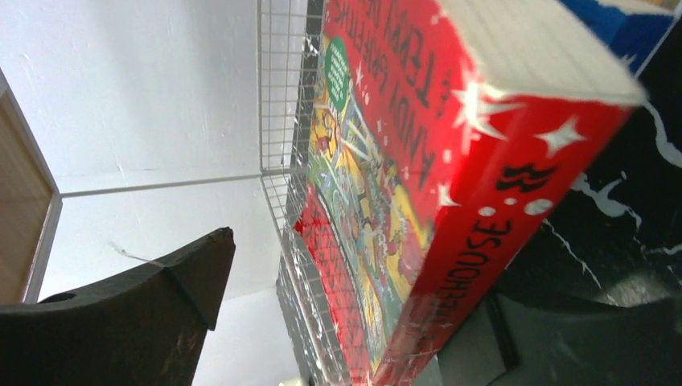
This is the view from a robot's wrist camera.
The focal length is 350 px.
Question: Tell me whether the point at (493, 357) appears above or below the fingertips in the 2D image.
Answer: below

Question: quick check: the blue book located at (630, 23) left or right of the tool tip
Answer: right

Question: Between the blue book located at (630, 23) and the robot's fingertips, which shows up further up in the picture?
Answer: the blue book located at (630, 23)

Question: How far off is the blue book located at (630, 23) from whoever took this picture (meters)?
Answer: 0.084

